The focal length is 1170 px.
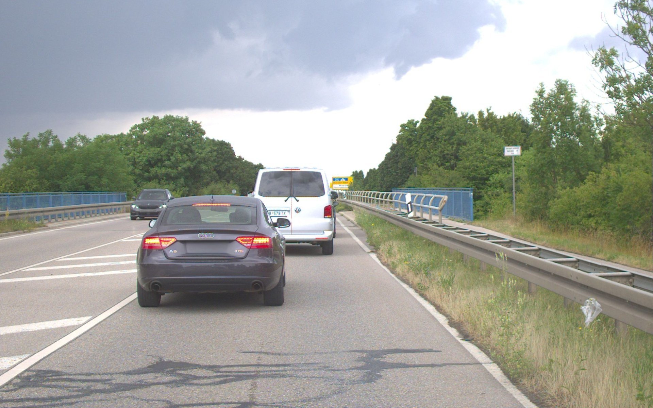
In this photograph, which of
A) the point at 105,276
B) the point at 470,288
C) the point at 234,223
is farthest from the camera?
the point at 105,276

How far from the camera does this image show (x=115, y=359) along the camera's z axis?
10425 millimetres

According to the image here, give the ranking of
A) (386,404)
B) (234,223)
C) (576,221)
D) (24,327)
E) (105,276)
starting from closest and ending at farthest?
(386,404), (24,327), (234,223), (105,276), (576,221)

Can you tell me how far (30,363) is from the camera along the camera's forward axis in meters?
10.2

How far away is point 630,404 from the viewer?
7192 mm

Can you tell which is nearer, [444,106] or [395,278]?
[395,278]

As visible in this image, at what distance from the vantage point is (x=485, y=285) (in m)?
15.2

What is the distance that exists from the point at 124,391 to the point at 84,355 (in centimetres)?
211

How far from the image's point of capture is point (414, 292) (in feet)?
54.3

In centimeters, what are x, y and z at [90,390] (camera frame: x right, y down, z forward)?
(-177, 144, 886)

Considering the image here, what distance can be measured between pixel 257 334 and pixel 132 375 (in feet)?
8.85

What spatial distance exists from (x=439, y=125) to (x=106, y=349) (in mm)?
68202

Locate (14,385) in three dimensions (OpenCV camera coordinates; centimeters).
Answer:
(-241, 143, 906)

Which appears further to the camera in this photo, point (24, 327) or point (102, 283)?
point (102, 283)

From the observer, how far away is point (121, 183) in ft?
233

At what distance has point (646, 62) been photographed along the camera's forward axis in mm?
23379

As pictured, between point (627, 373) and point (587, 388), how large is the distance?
0.33 m

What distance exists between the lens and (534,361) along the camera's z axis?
9135mm

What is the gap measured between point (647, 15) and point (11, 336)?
656 inches

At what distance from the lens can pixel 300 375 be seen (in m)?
9.47

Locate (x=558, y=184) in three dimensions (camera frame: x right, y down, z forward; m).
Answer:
(7.63, -0.49, 37.98)

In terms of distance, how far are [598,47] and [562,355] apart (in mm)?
16250

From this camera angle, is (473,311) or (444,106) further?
(444,106)
